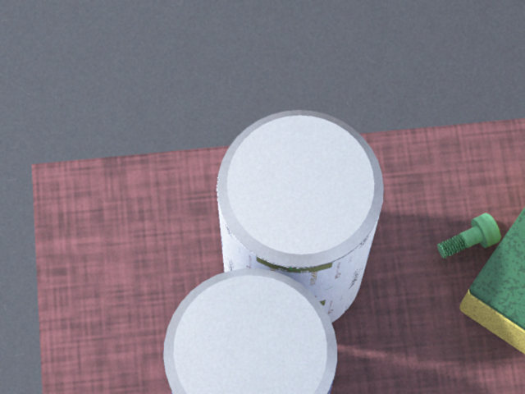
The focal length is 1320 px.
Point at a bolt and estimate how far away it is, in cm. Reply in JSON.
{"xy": [472, 236], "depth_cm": 62.6}
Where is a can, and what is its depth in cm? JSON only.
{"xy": [301, 203], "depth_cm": 51.5}
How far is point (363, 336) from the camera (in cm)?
62.2
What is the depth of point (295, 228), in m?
0.511
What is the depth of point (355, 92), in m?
1.494
